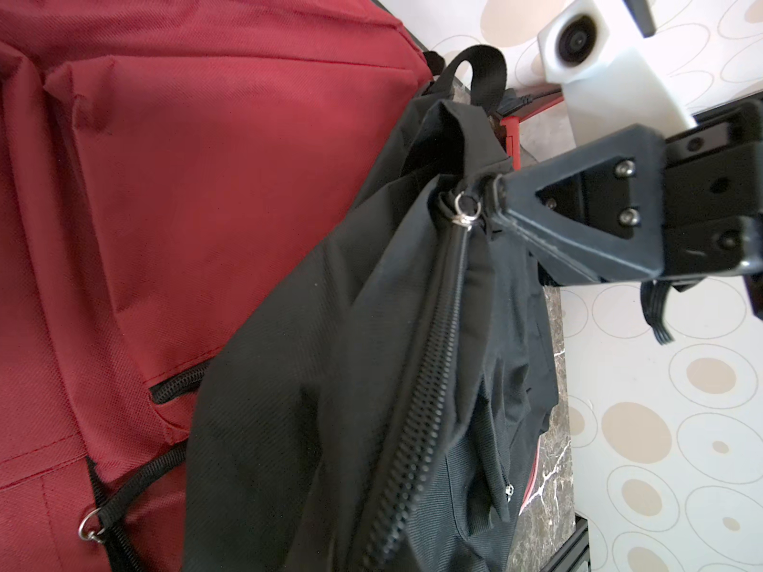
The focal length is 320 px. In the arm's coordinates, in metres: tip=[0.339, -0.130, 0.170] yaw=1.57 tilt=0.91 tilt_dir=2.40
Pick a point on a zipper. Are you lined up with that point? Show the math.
Zipper: at (402, 483)
Spot straight below the gripper: (350, 466)
Error right in the image ≈ -0.005 m (measured in the arm's xy plane; from this camera angle, the point appears right of the landing spot)
Error up in the image ≈ 0.004 m
Image right, in the arm's axes = (cos(yaw), sin(yaw)) = (cos(1.57), sin(1.57)) = (0.001, 1.000)
Image up, in the arm's axes = (-sin(yaw), cos(yaw)) = (-1.000, 0.001)
Move = error right × image right + error up × image up = -0.005 × (0.001, 1.000) + 0.004 × (-1.000, 0.001) = (-0.004, -0.005) m
Goal = tip + move = (0.339, -0.130) + (-0.004, -0.005) = (0.335, -0.135) m
Distance to move = √((-0.004)² + (-0.005)²) = 0.006 m
Lined up (within 0.02 m)? 0.006 < 0.02, so yes
